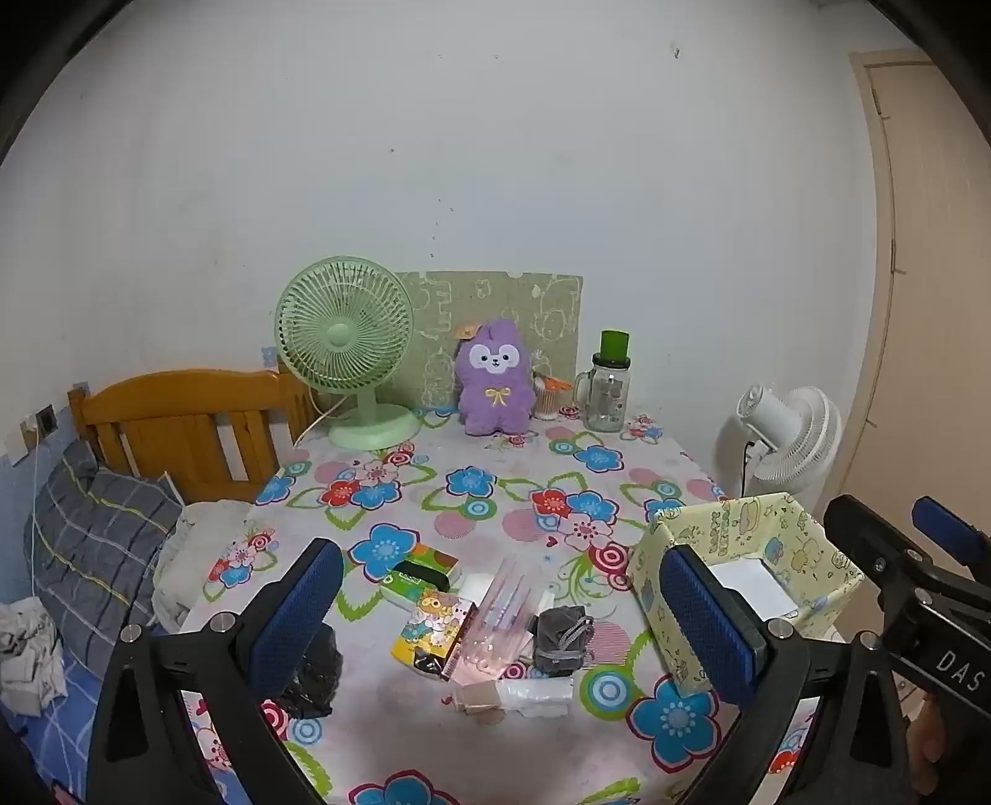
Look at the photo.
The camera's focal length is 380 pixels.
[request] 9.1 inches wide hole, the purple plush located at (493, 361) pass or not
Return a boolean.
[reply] true
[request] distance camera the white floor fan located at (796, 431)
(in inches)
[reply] 27.4 inches
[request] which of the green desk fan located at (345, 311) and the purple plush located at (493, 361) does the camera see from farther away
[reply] the purple plush
